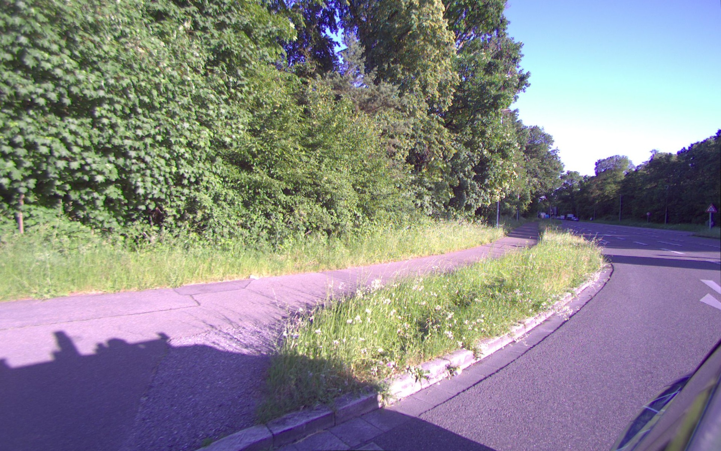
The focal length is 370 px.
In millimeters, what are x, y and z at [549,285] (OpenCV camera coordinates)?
(3423, 1092, 6573)

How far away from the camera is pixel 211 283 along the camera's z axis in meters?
6.66

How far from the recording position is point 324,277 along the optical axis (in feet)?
25.6

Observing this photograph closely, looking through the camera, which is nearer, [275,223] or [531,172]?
[275,223]

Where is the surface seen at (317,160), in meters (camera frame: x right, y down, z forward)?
(-1.12, -1.73, 11.03)

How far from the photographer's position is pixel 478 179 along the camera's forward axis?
22.0 m

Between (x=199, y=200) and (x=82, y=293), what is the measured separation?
10.3 feet

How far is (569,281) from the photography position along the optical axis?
25.6 feet

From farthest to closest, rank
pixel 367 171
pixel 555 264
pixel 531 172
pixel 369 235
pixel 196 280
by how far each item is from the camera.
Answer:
1. pixel 531 172
2. pixel 367 171
3. pixel 369 235
4. pixel 555 264
5. pixel 196 280

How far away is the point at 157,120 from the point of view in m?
7.28

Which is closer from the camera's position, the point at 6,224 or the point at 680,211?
the point at 6,224

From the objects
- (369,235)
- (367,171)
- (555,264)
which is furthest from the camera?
(367,171)

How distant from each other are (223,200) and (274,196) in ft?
4.75

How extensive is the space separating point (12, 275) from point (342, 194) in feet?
23.9

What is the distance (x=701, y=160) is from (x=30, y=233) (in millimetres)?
99194

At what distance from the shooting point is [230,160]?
9.82m

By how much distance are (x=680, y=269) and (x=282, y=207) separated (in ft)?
39.6

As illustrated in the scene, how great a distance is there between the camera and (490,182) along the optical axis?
22.7 metres

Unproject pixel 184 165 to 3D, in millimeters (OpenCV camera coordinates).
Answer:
(-3698, -1158, 8078)

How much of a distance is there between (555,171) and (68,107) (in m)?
81.6

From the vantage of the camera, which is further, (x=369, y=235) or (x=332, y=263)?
(x=369, y=235)

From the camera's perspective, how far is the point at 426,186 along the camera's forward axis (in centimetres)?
1889

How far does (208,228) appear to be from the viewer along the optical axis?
869cm
